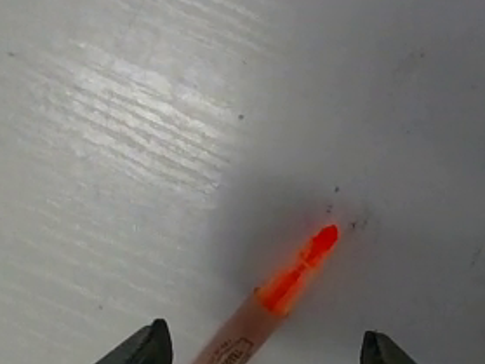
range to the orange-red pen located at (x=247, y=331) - 17.8 centimetres
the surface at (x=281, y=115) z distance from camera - 16.2 centimetres
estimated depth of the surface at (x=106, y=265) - 18.2 centimetres
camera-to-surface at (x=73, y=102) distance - 17.0 centimetres
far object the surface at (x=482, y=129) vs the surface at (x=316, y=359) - the surface at (x=316, y=359)
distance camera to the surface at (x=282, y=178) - 16.7 centimetres
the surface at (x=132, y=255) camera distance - 18.0 centimetres
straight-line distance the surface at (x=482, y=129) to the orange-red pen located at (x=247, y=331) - 7.8 centimetres
